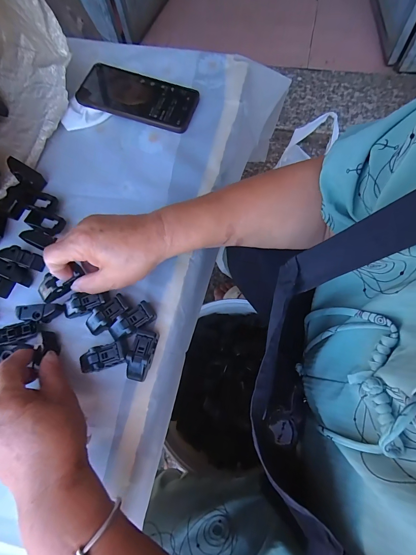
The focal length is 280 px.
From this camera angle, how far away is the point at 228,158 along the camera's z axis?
15.33 inches

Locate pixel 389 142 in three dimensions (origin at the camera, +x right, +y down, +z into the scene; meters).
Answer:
(0.138, -0.102, 0.215)

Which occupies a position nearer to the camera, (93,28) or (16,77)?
(16,77)

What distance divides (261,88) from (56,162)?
340 mm

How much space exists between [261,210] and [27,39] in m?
0.425

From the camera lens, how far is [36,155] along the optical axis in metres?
0.391

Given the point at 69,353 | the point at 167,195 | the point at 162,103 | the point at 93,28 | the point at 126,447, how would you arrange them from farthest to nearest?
the point at 93,28 > the point at 162,103 > the point at 167,195 > the point at 69,353 > the point at 126,447

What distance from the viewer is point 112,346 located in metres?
0.289

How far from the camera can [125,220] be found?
28.4 cm

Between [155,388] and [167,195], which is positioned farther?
[167,195]

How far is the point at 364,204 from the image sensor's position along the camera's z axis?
0.248 metres

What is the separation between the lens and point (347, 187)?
0.808 feet

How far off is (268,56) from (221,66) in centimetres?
98.4

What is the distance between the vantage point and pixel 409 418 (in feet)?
0.467

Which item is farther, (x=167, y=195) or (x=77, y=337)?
(x=167, y=195)

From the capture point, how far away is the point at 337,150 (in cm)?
25.3

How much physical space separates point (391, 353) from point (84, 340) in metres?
0.282

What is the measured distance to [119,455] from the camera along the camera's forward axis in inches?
10.52

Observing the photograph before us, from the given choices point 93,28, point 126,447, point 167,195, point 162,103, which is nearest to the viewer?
point 126,447

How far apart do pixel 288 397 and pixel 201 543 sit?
0.187 meters

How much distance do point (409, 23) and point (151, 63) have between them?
3.323 feet

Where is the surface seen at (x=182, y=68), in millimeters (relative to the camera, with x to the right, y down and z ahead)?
(-41, -333, 451)

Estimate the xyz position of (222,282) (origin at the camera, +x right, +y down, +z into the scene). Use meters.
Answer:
(0.044, 0.014, 0.831)
